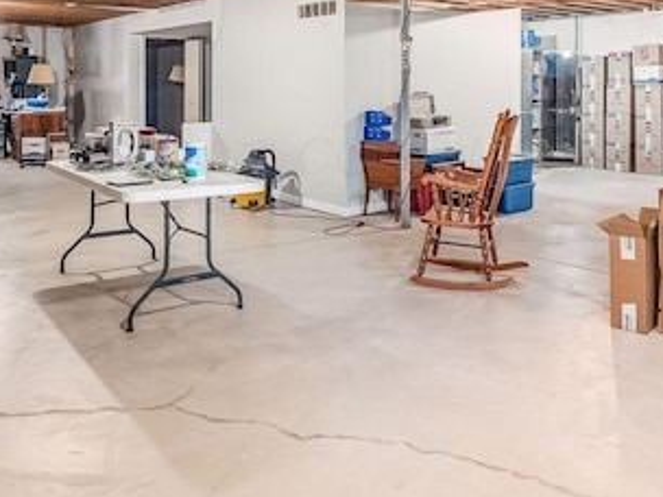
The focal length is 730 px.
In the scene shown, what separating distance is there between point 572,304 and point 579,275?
66cm

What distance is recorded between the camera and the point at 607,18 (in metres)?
10.5

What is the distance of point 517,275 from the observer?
190 inches

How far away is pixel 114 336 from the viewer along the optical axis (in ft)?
12.9

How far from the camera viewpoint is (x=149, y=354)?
12.0 ft

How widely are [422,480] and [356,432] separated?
1.34 feet

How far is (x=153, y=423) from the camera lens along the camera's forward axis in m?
2.95

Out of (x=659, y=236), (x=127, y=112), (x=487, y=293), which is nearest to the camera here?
(x=659, y=236)

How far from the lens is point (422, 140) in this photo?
6994 millimetres

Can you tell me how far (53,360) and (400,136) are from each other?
3897 mm

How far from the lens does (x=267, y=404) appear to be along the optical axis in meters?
3.05

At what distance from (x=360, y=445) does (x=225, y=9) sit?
7.47 metres

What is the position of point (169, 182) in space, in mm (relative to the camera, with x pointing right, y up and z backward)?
(-863, 378, -4096)

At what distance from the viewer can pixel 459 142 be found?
7863 millimetres

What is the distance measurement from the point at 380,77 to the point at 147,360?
456 cm

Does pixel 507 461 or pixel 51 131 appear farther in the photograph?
pixel 51 131

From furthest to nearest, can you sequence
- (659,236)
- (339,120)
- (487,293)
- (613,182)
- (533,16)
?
(533,16)
(613,182)
(339,120)
(487,293)
(659,236)

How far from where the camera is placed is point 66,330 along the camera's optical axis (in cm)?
409

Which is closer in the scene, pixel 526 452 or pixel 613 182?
pixel 526 452

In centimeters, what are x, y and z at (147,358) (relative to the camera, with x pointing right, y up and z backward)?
(-83, -49, -362)

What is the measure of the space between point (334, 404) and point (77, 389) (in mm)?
1102

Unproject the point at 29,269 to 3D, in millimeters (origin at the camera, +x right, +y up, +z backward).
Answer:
(-2069, -109, -5481)

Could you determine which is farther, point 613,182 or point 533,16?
point 533,16
